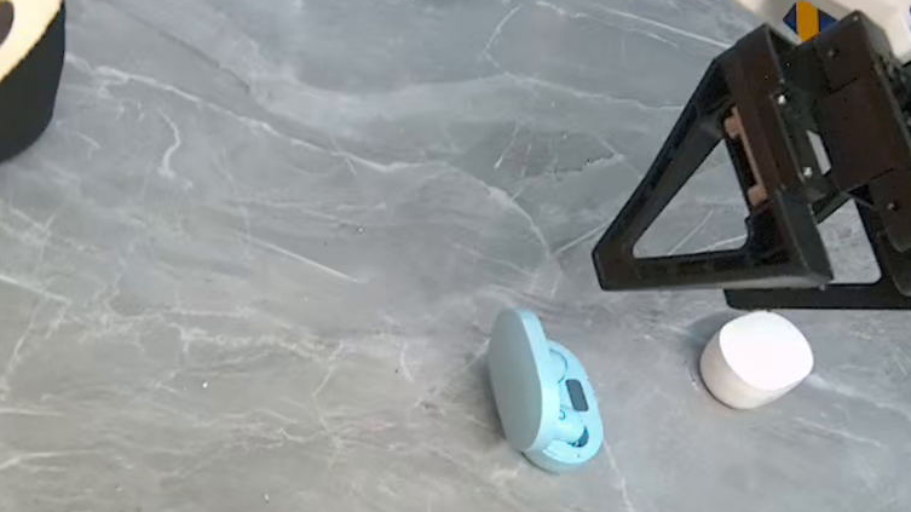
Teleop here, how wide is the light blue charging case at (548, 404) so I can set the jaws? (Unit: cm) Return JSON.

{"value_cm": 4.2}

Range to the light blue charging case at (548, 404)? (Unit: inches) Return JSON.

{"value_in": 13.7}

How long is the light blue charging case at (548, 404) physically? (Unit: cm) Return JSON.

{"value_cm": 7.2}

